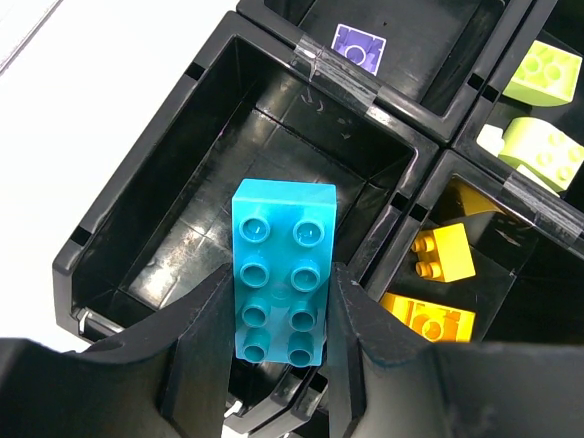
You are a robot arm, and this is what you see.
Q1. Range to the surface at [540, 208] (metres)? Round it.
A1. Looking through the camera, the surface at [540, 208] is about 0.19m away.

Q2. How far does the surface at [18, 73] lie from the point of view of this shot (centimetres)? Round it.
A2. Along the camera's viewing axis, the surface at [18, 73] is 25cm out.

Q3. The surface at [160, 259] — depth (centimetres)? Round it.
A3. In camera coordinates, the surface at [160, 259] has a depth of 24cm.

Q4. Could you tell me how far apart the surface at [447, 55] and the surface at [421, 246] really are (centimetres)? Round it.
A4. Measured point to point, the surface at [447, 55] and the surface at [421, 246] are 14cm apart.

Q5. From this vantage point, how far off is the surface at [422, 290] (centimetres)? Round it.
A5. The distance between the lens and the surface at [422, 290] is 25cm.

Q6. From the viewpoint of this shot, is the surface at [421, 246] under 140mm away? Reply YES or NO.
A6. NO

